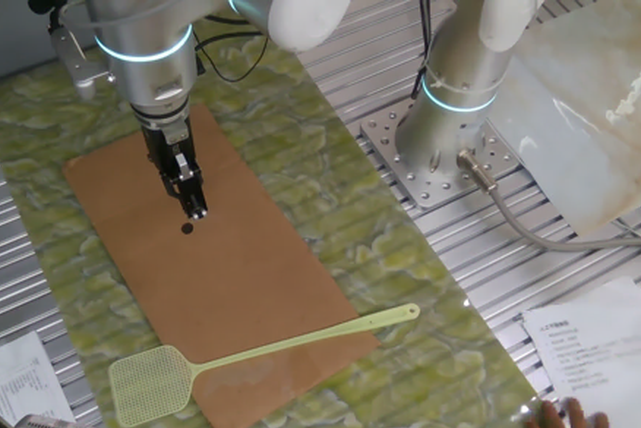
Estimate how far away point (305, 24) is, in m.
0.63
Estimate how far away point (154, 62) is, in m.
0.69
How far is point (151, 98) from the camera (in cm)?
73.5
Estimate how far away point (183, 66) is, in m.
0.72
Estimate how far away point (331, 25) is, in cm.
66.1
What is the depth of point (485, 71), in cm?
101.2
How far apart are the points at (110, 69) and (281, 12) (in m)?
0.21
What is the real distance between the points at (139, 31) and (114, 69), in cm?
7.4
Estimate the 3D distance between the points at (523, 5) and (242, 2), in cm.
45.2
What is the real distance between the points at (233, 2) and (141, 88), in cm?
13.8
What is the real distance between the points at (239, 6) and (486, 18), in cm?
41.2
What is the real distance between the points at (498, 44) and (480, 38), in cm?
3.0
